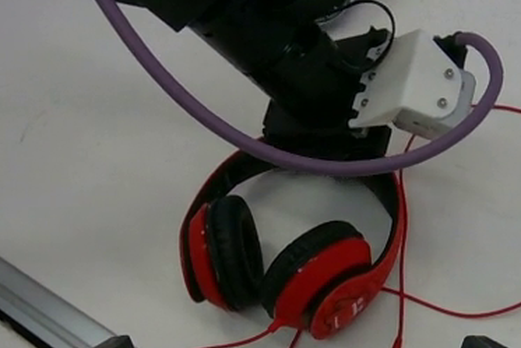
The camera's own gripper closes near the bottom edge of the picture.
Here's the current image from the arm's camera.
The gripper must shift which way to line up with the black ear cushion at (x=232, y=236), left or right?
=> Left.
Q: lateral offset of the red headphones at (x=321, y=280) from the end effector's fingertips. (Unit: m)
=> 0.016 m right.
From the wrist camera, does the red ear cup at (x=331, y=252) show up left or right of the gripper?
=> Right.
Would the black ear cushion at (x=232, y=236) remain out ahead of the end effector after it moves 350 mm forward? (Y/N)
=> N.
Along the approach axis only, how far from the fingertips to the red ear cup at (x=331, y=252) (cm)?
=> 16.5 cm.
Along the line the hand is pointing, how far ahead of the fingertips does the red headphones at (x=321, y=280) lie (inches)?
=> 5.9 in.
